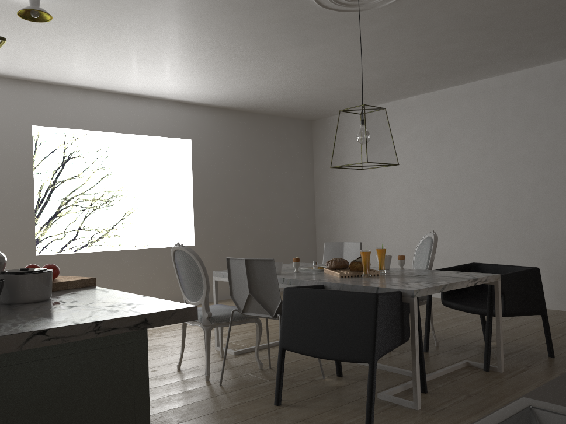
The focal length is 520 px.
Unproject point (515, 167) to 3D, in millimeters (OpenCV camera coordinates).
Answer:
(2355, -450, 5240)

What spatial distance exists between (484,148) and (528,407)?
5147 millimetres

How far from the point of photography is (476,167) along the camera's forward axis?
18.2ft

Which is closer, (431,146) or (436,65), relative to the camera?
(436,65)

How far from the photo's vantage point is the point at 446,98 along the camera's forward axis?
5822 millimetres

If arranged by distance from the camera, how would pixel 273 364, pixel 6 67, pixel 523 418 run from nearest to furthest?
pixel 523 418 → pixel 273 364 → pixel 6 67

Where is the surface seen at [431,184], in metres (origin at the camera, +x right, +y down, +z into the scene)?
(1.72, -0.32, 5.98)

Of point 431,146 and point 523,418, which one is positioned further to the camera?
point 431,146

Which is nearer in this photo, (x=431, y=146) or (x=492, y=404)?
(x=492, y=404)

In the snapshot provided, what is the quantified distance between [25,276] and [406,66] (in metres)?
4.22

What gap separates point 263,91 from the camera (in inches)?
225

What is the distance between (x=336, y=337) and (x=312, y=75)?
10.8 ft

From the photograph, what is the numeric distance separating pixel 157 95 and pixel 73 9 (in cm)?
230

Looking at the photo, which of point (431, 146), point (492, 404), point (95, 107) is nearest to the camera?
point (492, 404)

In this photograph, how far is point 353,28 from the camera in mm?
3909

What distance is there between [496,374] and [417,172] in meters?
3.43

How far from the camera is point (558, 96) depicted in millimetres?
4921

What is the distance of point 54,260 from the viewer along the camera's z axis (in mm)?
5097

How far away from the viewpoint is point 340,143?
7063mm

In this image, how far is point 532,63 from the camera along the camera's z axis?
4972 mm

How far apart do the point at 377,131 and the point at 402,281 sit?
934 millimetres

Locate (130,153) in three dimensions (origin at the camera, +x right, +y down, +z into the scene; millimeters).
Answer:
(-1787, -692, 6084)

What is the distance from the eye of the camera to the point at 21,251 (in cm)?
491
